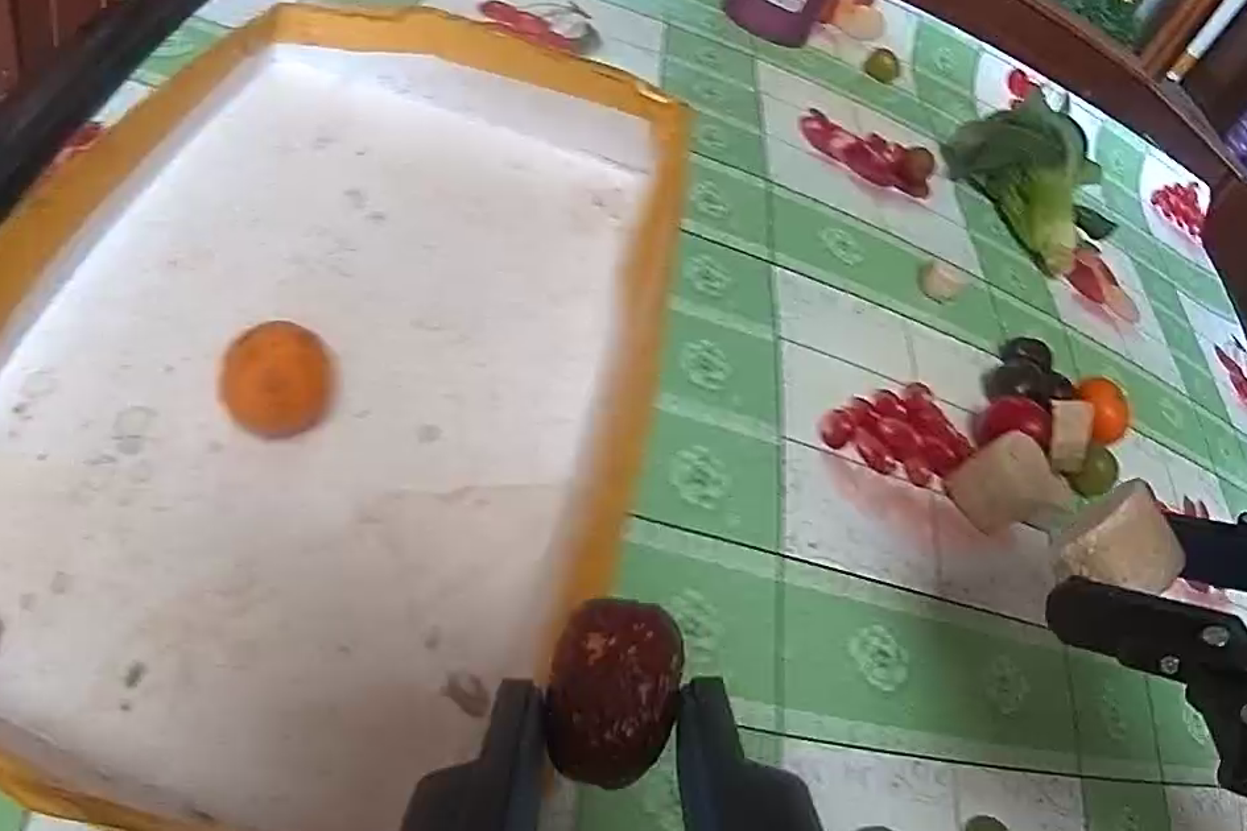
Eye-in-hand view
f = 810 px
Operator: In a mirror-image copy of the picture, is the dark red fruit at [620, 654] farther right than the orange at [276, 375]?
Robot: No
Operator: A scan reads the image's pixels row by row starting from the bottom. Which does it reach first, the orange at [276, 375] or the dark red fruit at [620, 654]?
Robot: The dark red fruit
Operator: In standard image coordinates, where y grows downward, which of the dark red fruit at [620, 654] or the orange at [276, 375] has the larger y value?
Robot: The dark red fruit
Operator: If the aim is to nudge the dark red fruit at [620, 654] so it ends up further from the orange at [276, 375], should the gripper contact the dark red fruit at [620, 654] on its left or right side from the camera's perspective?
Robot: Left
Operator: Considering only the orange at [276, 375] and the dark red fruit at [620, 654], is the orange at [276, 375] in the background or the foreground?
Robot: The background
Operator: If the camera were focused on the orange at [276, 375], would switching to the dark red fruit at [620, 654] mean focusing nearer?
Robot: Yes
